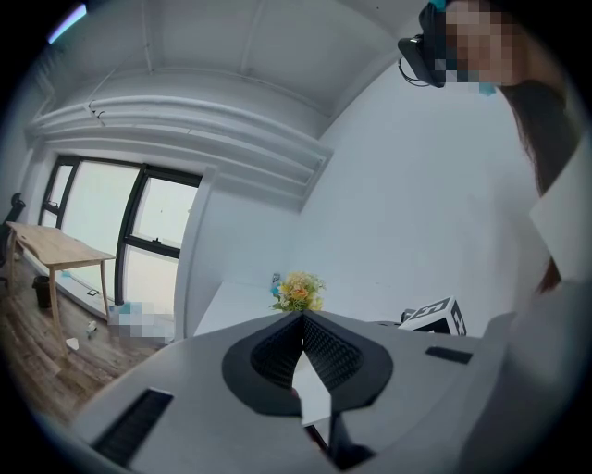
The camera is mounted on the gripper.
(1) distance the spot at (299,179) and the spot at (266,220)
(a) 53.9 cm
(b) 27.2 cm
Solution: a
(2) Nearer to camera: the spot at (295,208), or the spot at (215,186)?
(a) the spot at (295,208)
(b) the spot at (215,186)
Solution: b
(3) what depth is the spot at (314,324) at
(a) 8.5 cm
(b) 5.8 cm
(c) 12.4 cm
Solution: a
